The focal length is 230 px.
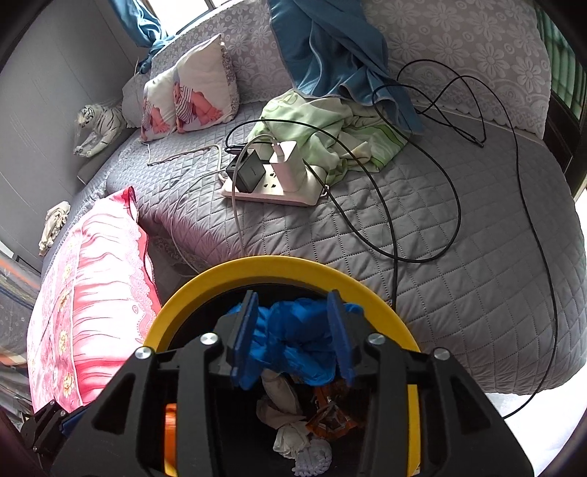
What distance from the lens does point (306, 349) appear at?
141mm

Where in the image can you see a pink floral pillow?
[91,293]

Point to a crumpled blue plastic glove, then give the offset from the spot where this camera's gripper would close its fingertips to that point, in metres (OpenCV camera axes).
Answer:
(297, 348), offset (0.002, 0.039, 0.013)

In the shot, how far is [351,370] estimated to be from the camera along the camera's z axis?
0.066 m

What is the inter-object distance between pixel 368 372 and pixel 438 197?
326 mm

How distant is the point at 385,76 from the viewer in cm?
36.3

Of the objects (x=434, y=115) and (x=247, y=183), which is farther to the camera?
(x=434, y=115)

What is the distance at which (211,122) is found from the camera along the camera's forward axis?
29.10 inches

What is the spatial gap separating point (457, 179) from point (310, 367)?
0.367 m

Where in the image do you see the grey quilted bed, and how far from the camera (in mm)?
(458, 257), 232 mm

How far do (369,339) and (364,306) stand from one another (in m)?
0.080

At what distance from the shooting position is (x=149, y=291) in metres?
0.369

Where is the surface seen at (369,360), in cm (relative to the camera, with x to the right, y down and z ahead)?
(2.7, 4.3, 6.8)

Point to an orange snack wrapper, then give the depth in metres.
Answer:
(330, 418), 0.227 metres

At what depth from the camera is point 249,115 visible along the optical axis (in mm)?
701

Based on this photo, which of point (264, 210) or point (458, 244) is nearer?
point (458, 244)

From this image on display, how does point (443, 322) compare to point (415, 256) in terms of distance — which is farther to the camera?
point (415, 256)

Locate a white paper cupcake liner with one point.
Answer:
(312, 456)

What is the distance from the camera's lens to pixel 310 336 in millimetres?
140

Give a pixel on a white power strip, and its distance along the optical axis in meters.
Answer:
[271, 191], 0.366 meters

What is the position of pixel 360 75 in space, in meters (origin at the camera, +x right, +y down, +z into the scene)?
(0.147, -0.354, 0.382)

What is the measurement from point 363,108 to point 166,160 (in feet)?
2.234

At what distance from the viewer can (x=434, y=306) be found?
21.2 cm
